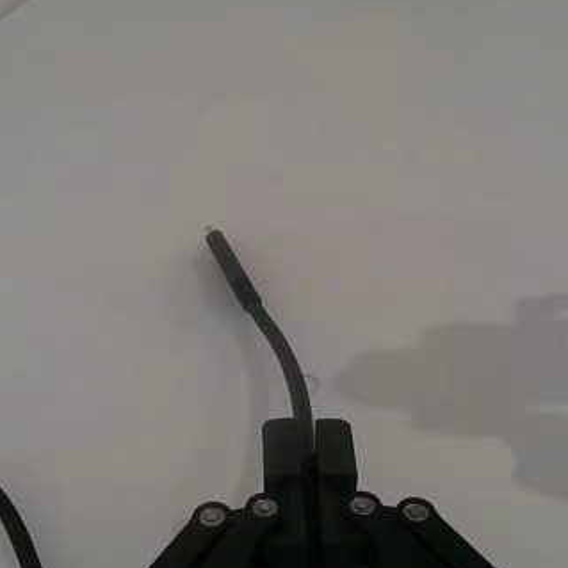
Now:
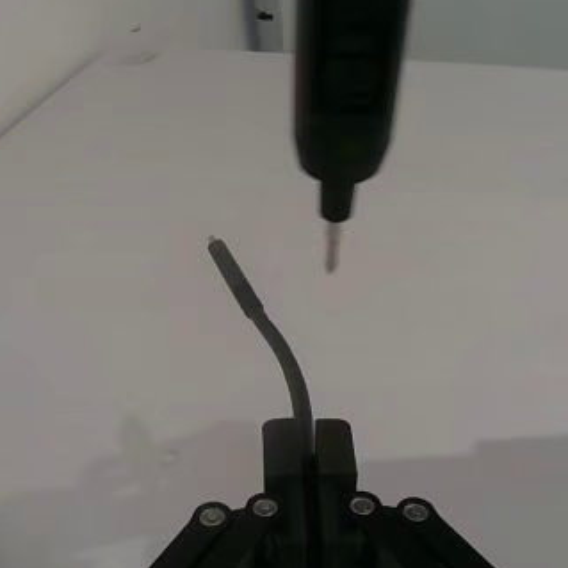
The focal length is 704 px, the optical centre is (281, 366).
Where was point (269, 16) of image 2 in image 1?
out of view
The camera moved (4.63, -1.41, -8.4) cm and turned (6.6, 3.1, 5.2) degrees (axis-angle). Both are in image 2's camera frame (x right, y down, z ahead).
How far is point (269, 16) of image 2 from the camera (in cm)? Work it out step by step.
Same point in image 1: out of view, so can't triangulate
Depth by eye ≈ 96.1 cm
